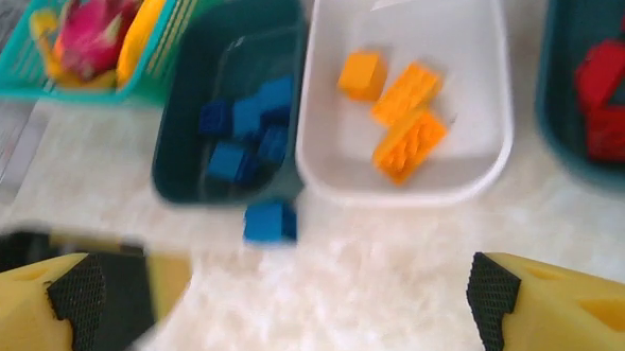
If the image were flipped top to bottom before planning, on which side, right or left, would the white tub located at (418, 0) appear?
right
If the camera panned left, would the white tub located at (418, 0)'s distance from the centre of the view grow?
yes
